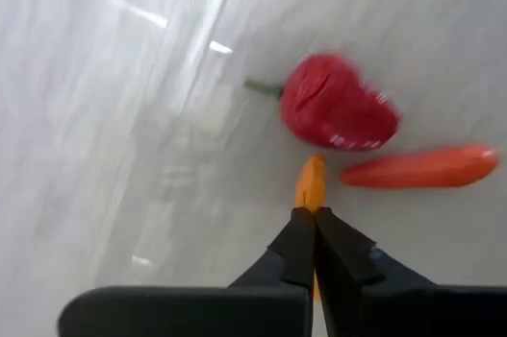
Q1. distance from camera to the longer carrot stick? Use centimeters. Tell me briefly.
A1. It's about 11 cm away.

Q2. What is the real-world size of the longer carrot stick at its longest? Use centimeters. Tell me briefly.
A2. About 6 cm, I think.

